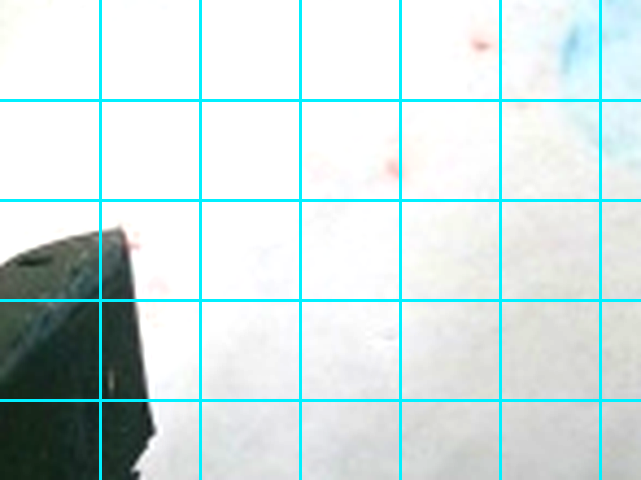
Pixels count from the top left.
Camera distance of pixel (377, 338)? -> Roughly 140 mm
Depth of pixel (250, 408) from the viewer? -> Roughly 138 mm
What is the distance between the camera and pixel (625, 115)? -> Roughly 152 mm
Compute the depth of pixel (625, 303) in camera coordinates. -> Roughly 134 mm
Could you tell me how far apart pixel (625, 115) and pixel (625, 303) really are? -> Roughly 35 mm
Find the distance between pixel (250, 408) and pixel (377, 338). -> Roughly 21 mm
